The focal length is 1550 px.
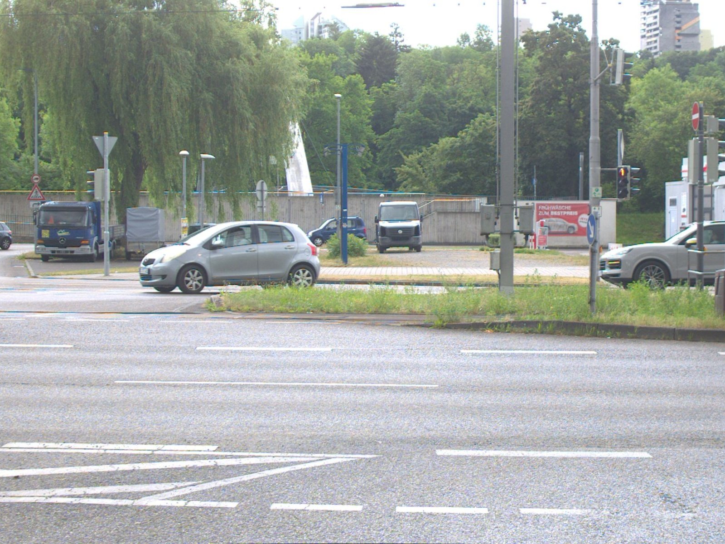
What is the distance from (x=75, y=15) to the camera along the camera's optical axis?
6698 centimetres

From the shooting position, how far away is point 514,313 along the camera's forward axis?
24303 mm

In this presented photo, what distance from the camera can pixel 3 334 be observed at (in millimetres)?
19679

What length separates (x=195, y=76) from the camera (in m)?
68.6

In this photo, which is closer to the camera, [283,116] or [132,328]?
[132,328]

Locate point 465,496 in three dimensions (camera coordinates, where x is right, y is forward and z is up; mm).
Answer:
(609, 9221, -1321)

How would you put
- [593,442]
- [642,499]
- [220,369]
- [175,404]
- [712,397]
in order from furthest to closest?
[220,369] → [712,397] → [175,404] → [593,442] → [642,499]

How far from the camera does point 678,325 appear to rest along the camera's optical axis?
19669 mm

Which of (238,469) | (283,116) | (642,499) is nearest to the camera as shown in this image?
(642,499)

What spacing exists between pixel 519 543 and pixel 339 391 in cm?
667

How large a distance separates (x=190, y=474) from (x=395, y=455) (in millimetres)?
1626

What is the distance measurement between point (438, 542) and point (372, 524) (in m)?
0.48

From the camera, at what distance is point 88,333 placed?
1995 cm

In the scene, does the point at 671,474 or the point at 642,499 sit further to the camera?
the point at 671,474

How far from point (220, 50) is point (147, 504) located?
206 ft

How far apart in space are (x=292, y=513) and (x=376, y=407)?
4878mm

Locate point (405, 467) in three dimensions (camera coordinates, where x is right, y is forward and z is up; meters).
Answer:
(0.29, 10.25, -1.28)

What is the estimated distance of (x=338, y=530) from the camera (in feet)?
26.4

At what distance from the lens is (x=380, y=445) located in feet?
36.7

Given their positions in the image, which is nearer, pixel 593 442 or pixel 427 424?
pixel 593 442

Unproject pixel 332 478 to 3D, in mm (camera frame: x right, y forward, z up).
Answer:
(-188, 9683, -1283)

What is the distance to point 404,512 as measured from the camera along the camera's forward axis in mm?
8680

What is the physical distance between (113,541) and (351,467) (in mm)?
2803
